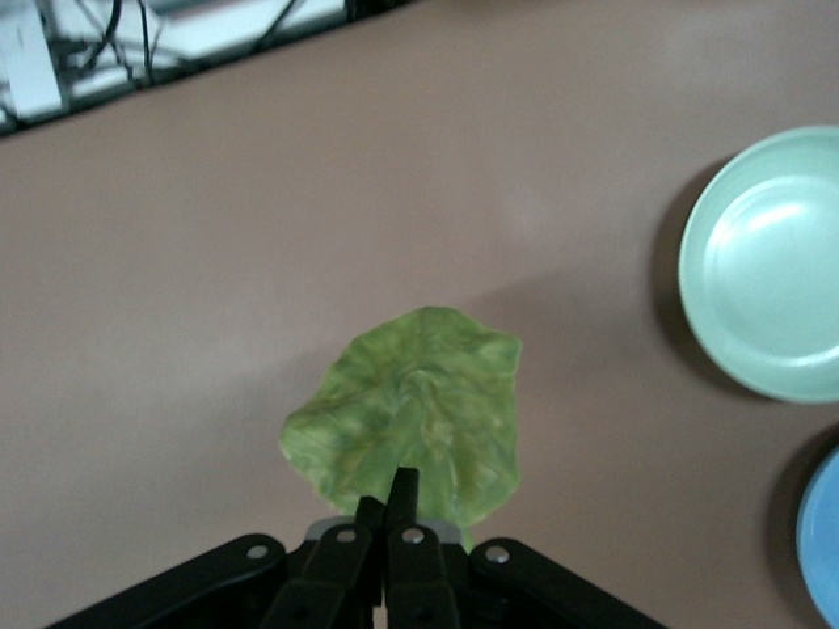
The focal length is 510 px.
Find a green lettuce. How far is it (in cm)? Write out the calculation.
Pixel: (417, 393)
Edges: (309, 399), (515, 425)
Apparent size = sqrt((515 - 309)^2 + (425 - 399)^2) = 208 px
Actual size: about 7.5 cm
Depth = focal length * actual size / apparent size = 510 * 7.5 / 208 = 18.4 cm
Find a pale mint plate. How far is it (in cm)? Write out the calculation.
Pixel: (758, 256)
Edges: (759, 143), (759, 391)
Apparent size = 391 - 143 = 248 px
Actual size: about 18.0 cm
Depth = focal length * actual size / apparent size = 510 * 18.0 / 248 = 37.0 cm
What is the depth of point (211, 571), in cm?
10.2
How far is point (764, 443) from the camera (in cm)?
39.8
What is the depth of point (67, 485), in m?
0.416
